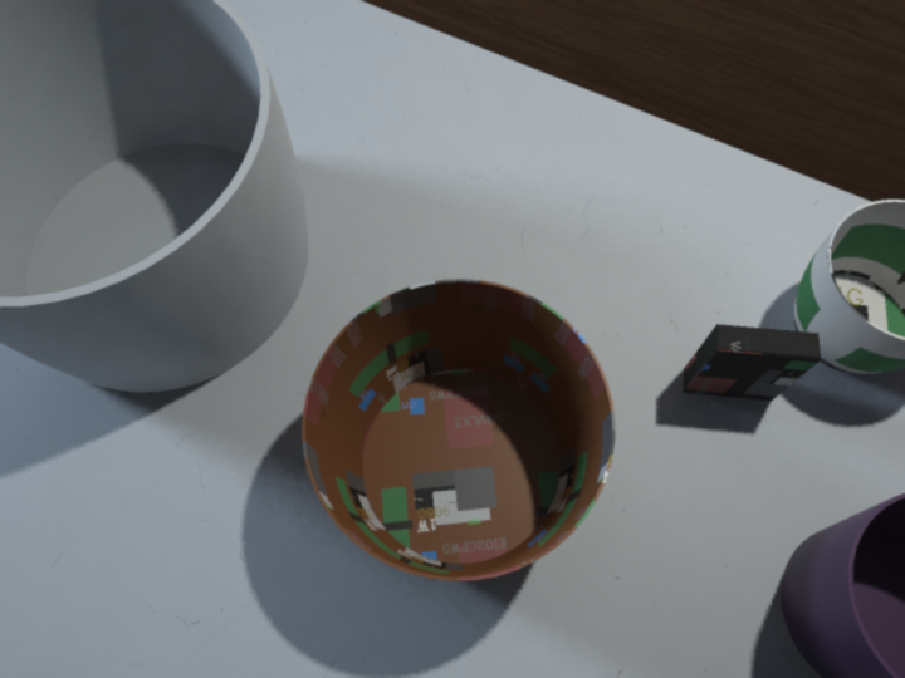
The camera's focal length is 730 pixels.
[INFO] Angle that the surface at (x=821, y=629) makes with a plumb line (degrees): 2
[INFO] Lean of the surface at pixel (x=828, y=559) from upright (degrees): 2
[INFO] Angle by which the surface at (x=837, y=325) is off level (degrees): 88
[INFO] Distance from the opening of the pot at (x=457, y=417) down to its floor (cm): 6.5
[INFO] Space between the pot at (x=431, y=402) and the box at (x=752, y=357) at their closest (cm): 5.1
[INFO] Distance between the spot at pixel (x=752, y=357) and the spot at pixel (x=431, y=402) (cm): 13.4
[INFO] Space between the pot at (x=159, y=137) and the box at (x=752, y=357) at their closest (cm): 17.6
